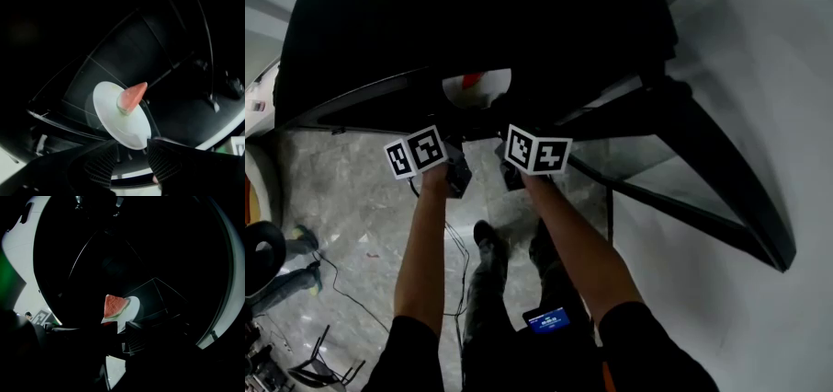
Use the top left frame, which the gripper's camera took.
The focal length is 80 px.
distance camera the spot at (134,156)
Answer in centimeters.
26.7 cm.
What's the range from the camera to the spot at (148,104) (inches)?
14.2 in.
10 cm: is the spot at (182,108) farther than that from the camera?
Yes.
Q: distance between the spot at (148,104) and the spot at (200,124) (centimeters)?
22.2 cm.
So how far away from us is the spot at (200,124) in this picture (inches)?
6.6 in.
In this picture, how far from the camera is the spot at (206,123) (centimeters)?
15.4 cm.
